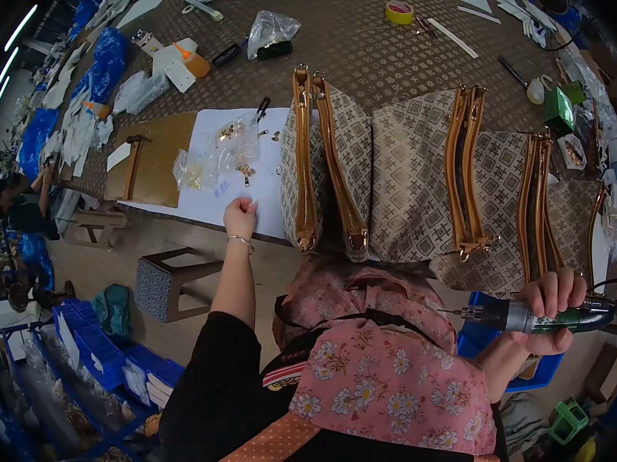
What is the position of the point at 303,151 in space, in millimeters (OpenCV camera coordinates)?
(-8, -132, 375)

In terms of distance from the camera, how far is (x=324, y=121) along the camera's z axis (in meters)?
0.37

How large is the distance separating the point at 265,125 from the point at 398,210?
0.40m

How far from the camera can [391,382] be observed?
17.0 cm

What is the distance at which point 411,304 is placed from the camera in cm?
33.7

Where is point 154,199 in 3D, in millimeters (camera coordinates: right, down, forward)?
(-487, -103, 636)

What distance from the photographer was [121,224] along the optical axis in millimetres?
1564

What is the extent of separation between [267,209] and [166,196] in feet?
1.11

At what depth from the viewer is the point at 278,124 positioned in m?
0.58

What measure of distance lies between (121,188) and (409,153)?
2.963 ft

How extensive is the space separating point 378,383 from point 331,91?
16.40 inches

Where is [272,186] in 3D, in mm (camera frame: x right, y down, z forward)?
(-88, -109, 568)

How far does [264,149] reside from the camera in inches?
22.47

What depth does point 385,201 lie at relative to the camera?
43.5cm

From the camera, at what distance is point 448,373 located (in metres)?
0.17

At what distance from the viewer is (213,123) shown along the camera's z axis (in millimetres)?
598
